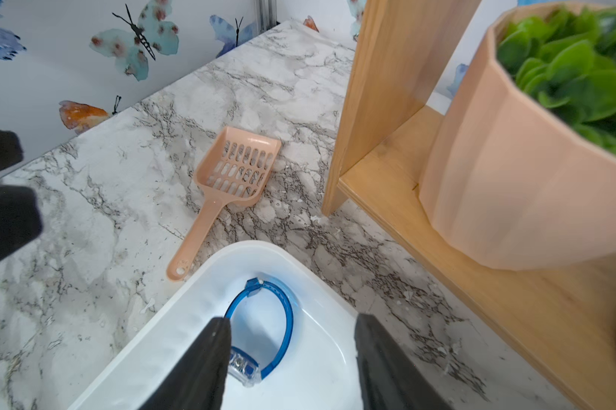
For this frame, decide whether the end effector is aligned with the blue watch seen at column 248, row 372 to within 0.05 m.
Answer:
No.
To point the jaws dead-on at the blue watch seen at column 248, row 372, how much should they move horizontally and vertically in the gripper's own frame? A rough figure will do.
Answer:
Left 0.03 m, down 0.11 m.
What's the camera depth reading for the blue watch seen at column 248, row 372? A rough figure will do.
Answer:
0.19 m.
